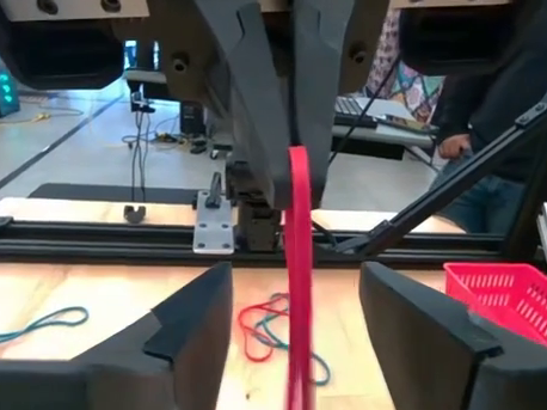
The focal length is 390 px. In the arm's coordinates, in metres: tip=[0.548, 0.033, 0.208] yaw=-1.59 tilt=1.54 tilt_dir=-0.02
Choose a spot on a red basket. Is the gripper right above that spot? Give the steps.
Red basket: at (506, 292)
Spot straight below the gripper: (298, 286)
Gap right in the picture: about 0.281 m
Gap up in the picture: about 0.289 m
Picture right, in the arm's axes = (cos(yaw), sin(yaw)) = (cos(-1.59), sin(-1.59)) = (-0.019, -1.000)
Picture up, in the arm's axes = (-sin(yaw), cos(yaw)) = (1.000, -0.019)
Move = gap right * picture right + gap up * picture up = 0.281 * (-0.019, -1.000) + 0.289 * (1.000, -0.019) = (0.284, -0.286) m
Goal = tip + move = (0.548, 0.033) + (0.284, -0.286) = (0.832, -0.253) m
Length of the move = sqrt(0.284^2 + (-0.286)^2) = 0.403 m
Lined up (within 0.02 m)? 0.403 >= 0.02, so no
